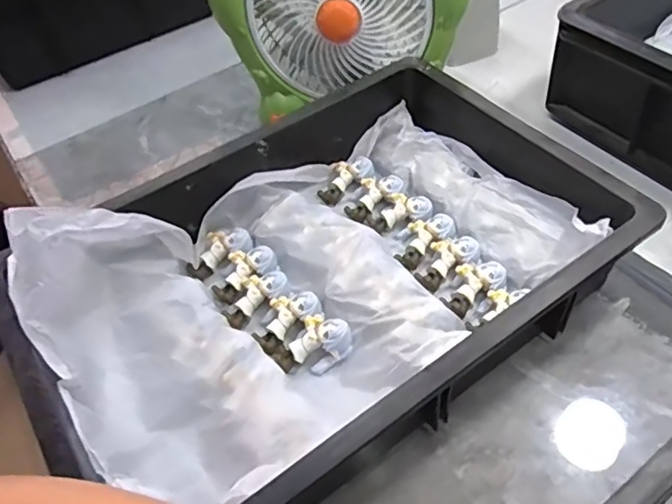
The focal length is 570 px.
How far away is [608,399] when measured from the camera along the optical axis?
416 millimetres

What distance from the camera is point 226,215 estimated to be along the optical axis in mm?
545

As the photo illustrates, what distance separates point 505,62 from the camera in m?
0.711

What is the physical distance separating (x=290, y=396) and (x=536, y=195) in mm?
273

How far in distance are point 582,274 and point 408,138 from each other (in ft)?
0.792

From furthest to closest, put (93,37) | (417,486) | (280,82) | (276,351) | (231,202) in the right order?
(93,37) → (280,82) → (231,202) → (276,351) → (417,486)

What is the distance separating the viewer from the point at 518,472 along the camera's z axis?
392 millimetres

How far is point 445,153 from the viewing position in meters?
0.555

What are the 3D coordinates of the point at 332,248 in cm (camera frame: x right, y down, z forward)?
(-0.2, -0.3, 50.4)

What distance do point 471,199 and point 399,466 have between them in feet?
0.798

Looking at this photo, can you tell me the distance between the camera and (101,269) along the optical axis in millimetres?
489

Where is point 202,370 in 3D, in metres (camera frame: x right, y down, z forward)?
(-0.104, 0.094, 0.451)

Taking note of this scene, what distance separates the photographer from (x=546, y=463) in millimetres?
391

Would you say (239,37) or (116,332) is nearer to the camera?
(116,332)

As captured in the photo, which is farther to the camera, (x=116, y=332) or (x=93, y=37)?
(x=93, y=37)

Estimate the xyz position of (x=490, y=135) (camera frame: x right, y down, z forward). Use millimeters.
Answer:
(142, -107, 518)

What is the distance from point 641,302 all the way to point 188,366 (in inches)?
14.94

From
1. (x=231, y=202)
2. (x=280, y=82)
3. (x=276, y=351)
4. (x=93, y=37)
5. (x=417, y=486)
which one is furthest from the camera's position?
(x=93, y=37)

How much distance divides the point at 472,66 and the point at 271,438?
0.524m

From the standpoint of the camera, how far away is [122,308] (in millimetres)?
492

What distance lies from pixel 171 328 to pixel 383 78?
1.005ft

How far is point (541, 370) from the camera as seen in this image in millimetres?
437

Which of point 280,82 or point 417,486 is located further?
point 280,82
